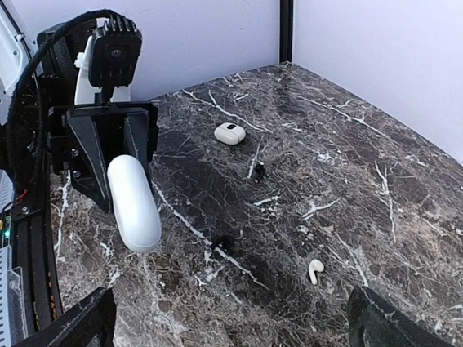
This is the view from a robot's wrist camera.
In a per-half count of items, which half's total, right or left, does the white earbud located at column 315, row 266 add to?
Answer:
right
As the camera sees it, are both 'the gripper isn't left of the white earbud located at column 315, row 266' and 'the white earbud located at column 315, row 266 isn't right of the gripper' true?
Answer:
no
